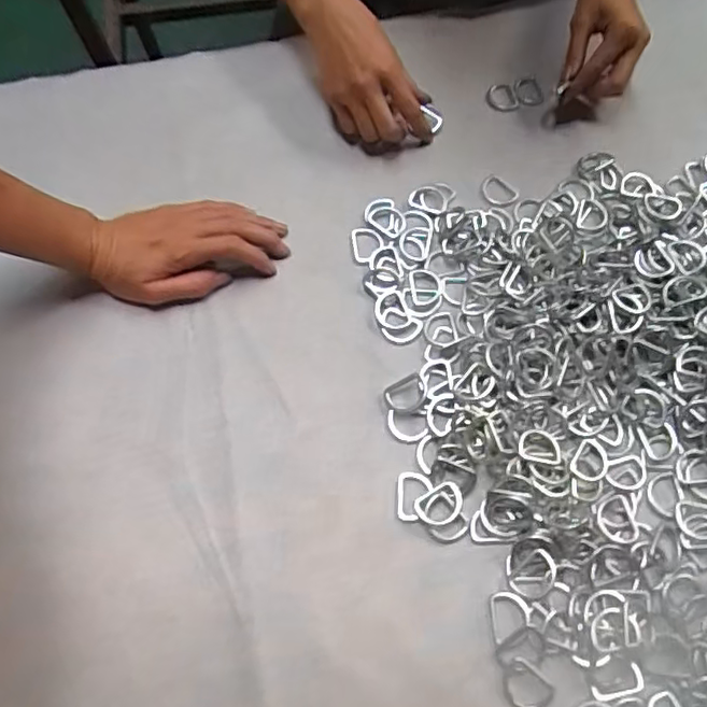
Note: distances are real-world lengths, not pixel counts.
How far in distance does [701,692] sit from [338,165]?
0.481 metres

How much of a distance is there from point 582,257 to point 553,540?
228 millimetres

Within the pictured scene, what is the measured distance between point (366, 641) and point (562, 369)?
0.764 ft

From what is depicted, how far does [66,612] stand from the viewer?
1.511 feet

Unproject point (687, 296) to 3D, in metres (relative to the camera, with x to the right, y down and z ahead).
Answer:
(0.260, -0.044, 0.481)

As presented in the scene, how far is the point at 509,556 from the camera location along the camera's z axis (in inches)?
17.58

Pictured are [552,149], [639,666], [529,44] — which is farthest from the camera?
[529,44]

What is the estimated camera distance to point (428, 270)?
0.532 metres

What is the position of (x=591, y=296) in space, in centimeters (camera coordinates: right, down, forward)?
(18.5, -4.4, 48.8)

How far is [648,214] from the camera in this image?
528 millimetres

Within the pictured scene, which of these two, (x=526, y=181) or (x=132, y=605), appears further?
(x=526, y=181)

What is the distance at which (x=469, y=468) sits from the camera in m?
0.466

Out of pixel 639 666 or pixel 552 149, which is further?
pixel 552 149

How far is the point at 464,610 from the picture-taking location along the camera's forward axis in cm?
43.7

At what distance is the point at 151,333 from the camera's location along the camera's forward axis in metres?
0.539

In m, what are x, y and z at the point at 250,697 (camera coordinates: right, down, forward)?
(-0.062, 0.213, 0.429)

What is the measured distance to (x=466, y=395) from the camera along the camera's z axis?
1.567ft

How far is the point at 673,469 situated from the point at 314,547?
0.263 meters

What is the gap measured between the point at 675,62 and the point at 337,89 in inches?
13.46

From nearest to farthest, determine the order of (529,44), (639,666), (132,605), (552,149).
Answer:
(639,666)
(132,605)
(552,149)
(529,44)

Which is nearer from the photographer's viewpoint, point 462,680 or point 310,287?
point 462,680

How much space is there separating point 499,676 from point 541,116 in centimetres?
46.7

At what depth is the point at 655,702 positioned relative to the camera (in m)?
0.403
